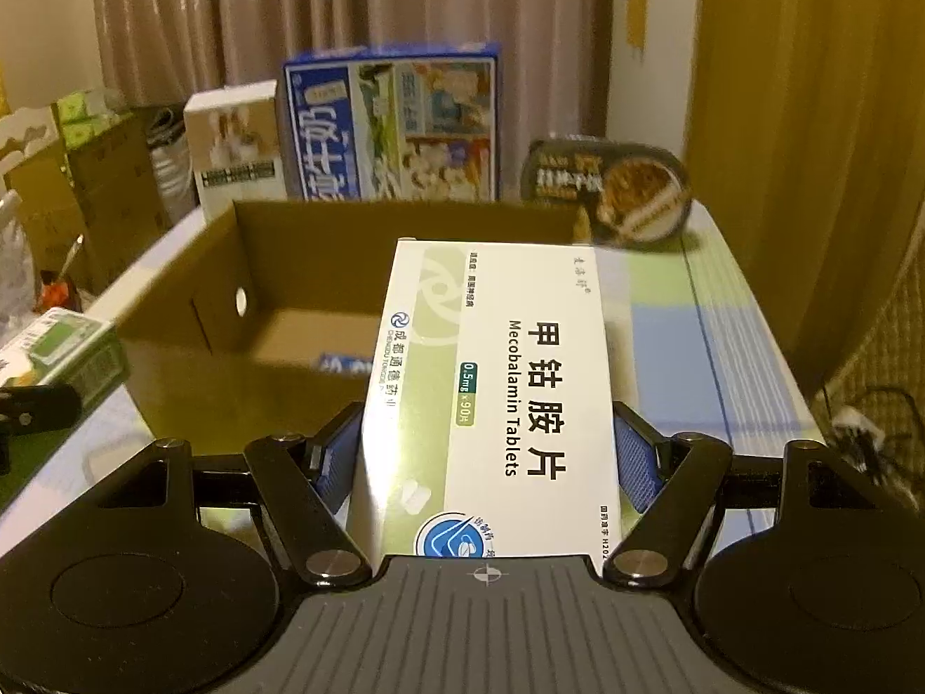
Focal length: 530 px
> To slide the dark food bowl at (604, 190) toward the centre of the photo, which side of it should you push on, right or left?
right
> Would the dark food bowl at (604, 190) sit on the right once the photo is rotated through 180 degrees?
no
